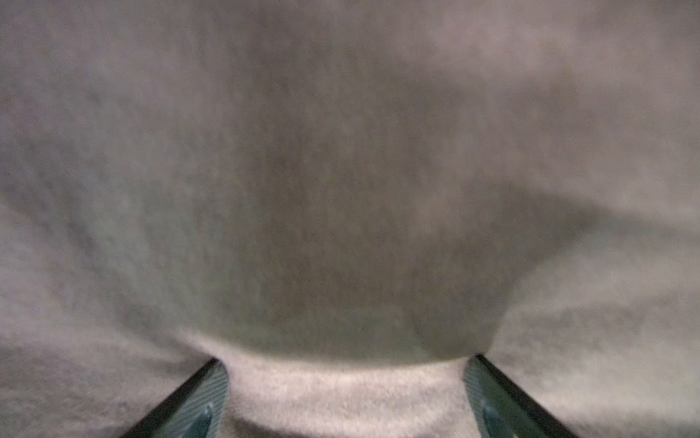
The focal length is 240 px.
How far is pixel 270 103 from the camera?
68 mm

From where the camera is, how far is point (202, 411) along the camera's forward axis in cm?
7.8

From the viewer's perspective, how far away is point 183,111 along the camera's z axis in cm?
6.8

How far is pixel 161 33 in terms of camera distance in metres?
0.061

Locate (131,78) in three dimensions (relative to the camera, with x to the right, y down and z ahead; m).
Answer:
(-0.056, -0.036, 0.064)

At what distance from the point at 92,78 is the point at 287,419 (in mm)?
133

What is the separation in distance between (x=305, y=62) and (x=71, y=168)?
0.075 meters

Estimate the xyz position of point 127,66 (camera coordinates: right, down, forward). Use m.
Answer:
(-0.056, -0.038, 0.063)

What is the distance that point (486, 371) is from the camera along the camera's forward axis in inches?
3.19

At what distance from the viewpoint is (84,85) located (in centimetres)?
6.5

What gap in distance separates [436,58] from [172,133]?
0.075 m

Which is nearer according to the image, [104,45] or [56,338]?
[104,45]

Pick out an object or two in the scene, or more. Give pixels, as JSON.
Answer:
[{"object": "cloth", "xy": [340, 151]}]

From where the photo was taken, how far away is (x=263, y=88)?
0.066 m

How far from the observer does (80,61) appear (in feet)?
0.205

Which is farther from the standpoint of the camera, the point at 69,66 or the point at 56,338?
the point at 56,338

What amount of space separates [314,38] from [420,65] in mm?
28
